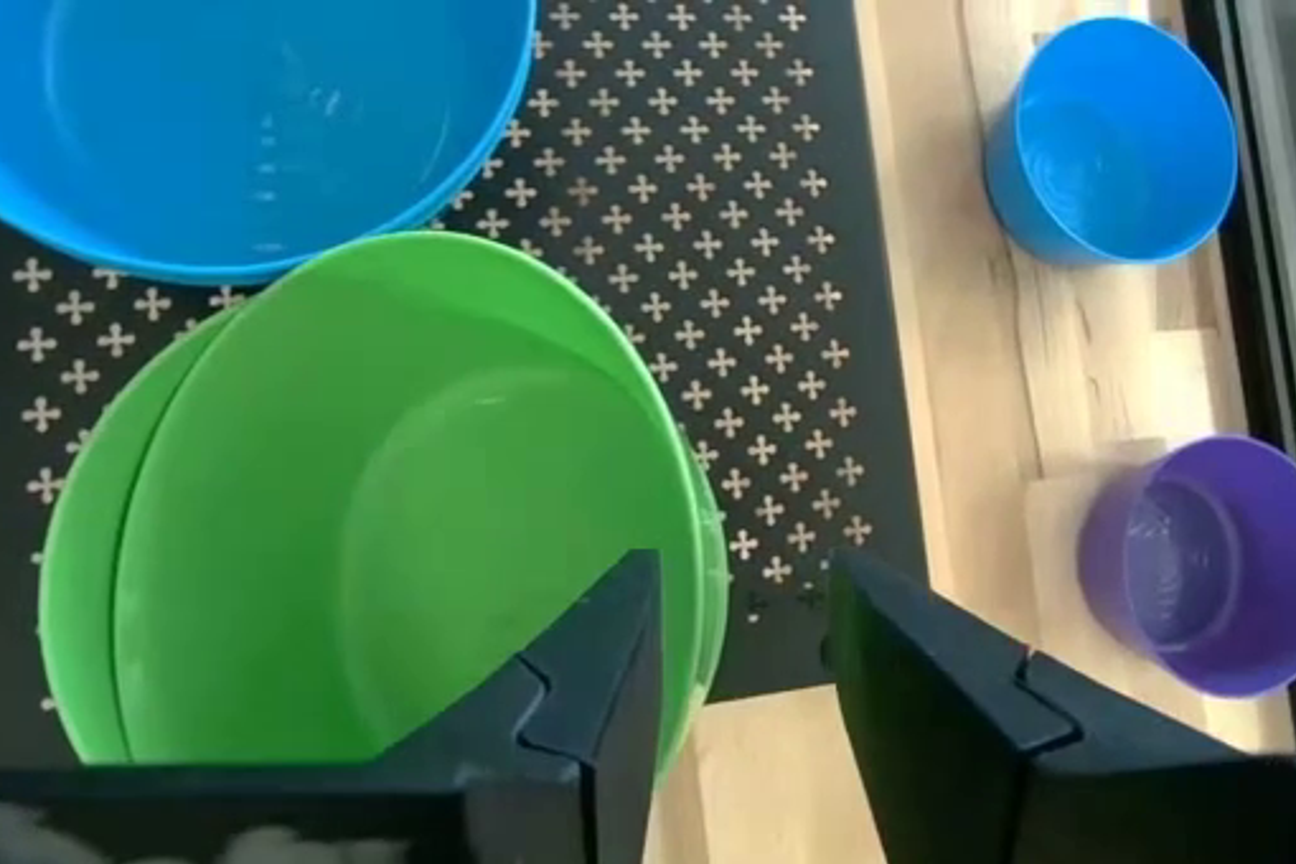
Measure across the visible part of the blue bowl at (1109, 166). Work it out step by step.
Real size ~ 12.3 cm
Edges: (989, 141), (1236, 141)
Size in pixels = 1236 - 989 = 247 px
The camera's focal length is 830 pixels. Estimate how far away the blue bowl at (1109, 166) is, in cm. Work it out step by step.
Distance from the camera = focal length * real size / size in pixels = 830 * 12.3 / 247 = 41.3 cm
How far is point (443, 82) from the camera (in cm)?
19.2
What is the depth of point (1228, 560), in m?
0.42
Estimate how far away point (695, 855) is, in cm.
35.6
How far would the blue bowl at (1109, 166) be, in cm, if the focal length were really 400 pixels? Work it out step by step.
Distance from the camera = focal length * real size / size in pixels = 400 * 12.3 / 247 = 19.9 cm
